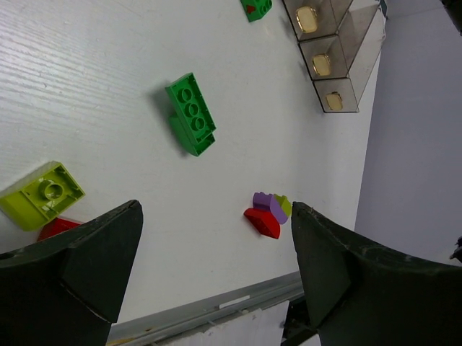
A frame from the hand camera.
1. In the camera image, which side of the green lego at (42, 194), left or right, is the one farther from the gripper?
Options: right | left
left
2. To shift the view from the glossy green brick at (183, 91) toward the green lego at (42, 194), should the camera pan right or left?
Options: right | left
left
